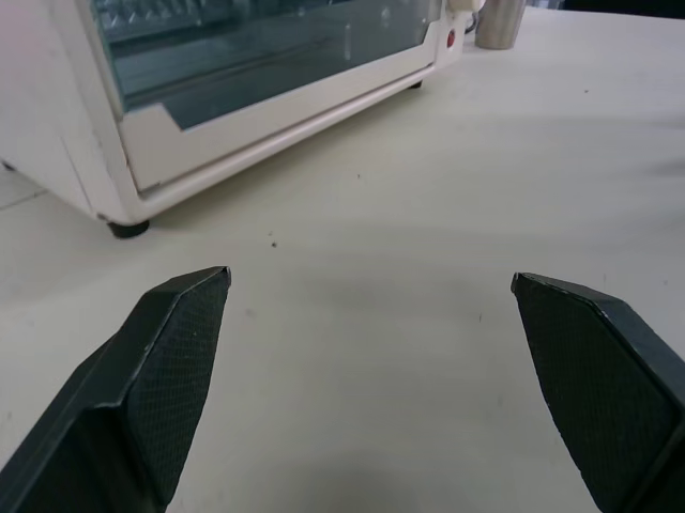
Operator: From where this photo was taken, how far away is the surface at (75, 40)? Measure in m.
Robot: Roughly 0.14 m.
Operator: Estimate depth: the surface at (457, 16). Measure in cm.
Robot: Looks like 33 cm.
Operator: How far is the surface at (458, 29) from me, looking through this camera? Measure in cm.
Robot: It's about 34 cm away.
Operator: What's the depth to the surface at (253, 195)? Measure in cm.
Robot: Approximately 24 cm.
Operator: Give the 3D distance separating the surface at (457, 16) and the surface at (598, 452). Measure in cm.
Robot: ~35 cm
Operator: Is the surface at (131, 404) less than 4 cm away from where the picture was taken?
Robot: No.
